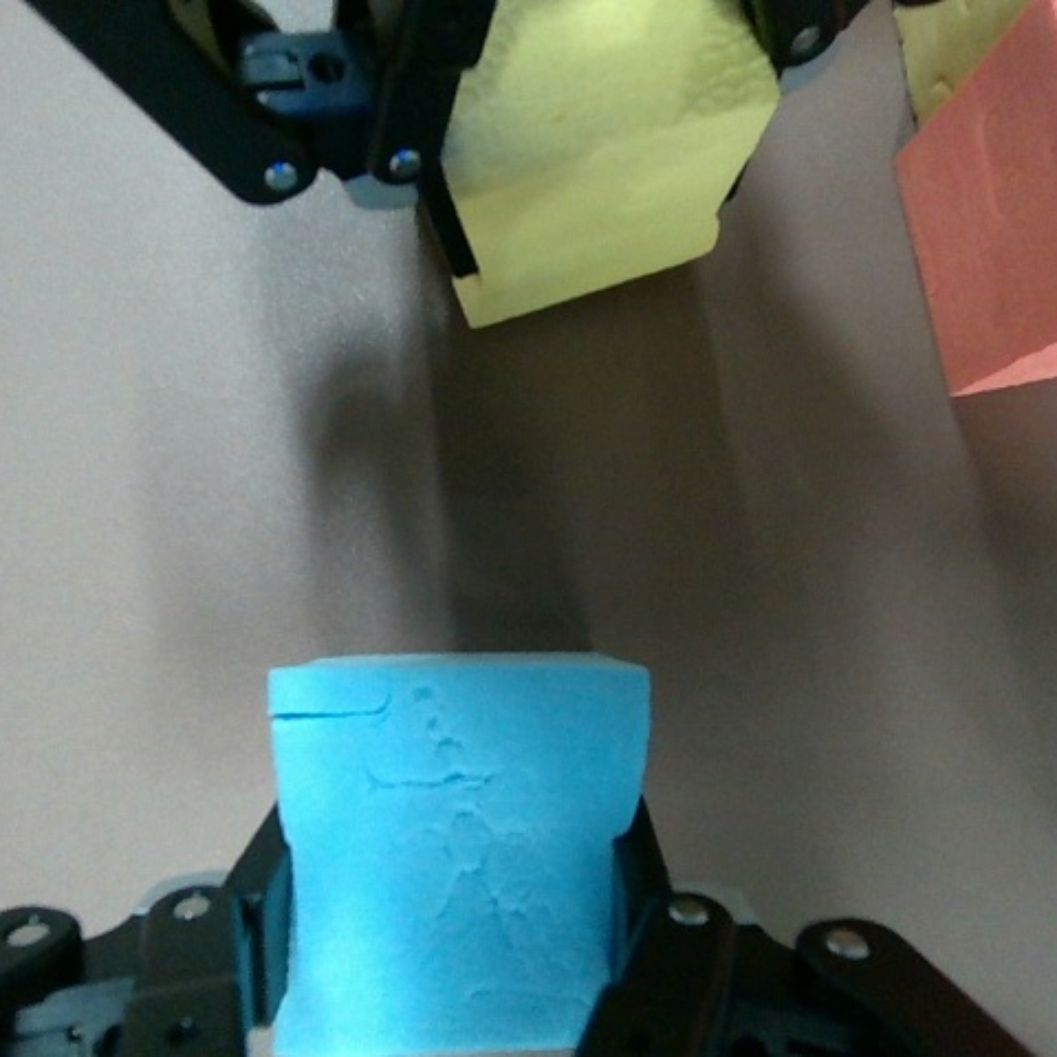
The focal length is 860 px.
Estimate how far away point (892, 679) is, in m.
0.20
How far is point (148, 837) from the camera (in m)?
0.19
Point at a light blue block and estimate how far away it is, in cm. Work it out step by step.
Location: (461, 791)
Edge pixels: (293, 857), (610, 853)
Apparent size = √((610 - 293)² + (857 - 853)²) = 317 px
True size ≈ 4.9 cm
Distance from the camera = focal length · true size / apparent size = 860 · 4.9 / 317 = 13.3 cm
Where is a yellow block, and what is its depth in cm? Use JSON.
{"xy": [608, 122], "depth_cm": 13.9}
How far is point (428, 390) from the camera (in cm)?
20.0
